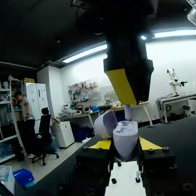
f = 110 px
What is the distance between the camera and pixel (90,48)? 2.96 m from the camera.
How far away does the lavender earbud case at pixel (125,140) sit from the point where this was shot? That's 0.09 m.
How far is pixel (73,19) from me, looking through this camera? It's 2.49 m away.
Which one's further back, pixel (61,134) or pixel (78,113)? That would be pixel (78,113).
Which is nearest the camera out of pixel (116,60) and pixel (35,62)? Pixel (116,60), by the look of it.
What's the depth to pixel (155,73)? Approximately 2.68 m.
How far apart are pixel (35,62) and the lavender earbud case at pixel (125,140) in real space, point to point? Straight line: 4.52 m.
